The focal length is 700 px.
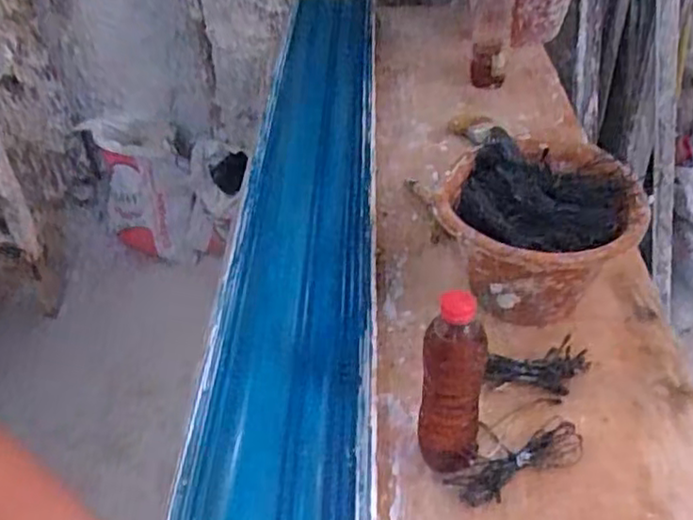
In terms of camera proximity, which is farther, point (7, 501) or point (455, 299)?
point (455, 299)

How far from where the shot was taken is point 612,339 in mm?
883

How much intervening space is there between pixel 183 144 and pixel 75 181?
1.554ft

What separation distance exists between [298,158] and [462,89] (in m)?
0.398

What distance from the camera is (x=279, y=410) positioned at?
2.506ft

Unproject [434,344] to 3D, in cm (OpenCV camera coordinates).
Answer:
(8.1, 7.8, 64.5)

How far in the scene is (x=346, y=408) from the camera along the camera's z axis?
74.6 cm

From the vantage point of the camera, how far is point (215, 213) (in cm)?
222.9

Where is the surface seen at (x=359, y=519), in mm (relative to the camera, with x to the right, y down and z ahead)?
(12, 242, 651)

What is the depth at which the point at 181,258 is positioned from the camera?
2.341 m

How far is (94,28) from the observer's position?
211.9 cm

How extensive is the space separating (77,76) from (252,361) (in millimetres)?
1744

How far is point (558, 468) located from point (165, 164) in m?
1.817

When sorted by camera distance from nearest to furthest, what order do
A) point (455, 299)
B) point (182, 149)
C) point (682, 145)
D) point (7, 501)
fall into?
point (7, 501) → point (455, 299) → point (682, 145) → point (182, 149)

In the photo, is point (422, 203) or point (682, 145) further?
point (682, 145)

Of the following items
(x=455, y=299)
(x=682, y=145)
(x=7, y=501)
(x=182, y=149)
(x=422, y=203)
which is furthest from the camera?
(x=182, y=149)

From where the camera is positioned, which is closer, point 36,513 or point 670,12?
point 36,513

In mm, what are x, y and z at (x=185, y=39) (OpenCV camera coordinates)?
(-490, -674, 2132)

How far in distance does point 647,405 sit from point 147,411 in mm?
1469

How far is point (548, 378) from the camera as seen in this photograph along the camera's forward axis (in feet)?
2.720

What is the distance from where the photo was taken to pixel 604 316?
917 millimetres

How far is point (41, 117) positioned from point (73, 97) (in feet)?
0.404

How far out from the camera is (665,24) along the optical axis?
1.482 metres
